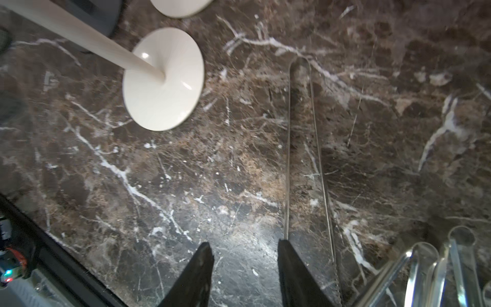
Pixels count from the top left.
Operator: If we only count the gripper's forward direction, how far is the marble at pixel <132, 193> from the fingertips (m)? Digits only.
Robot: 0.142
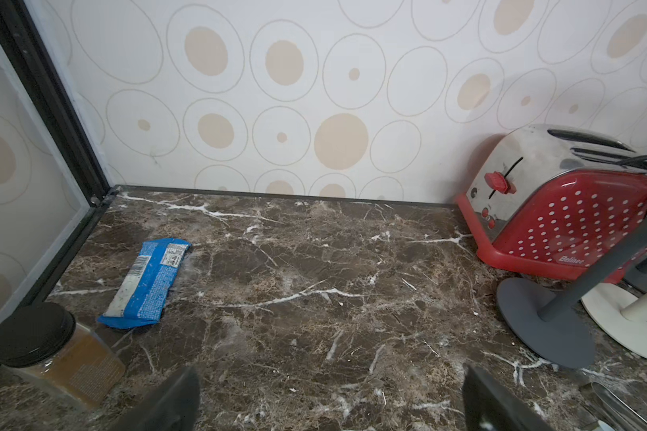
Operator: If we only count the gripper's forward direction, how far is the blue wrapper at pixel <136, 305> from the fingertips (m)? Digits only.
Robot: 0.180
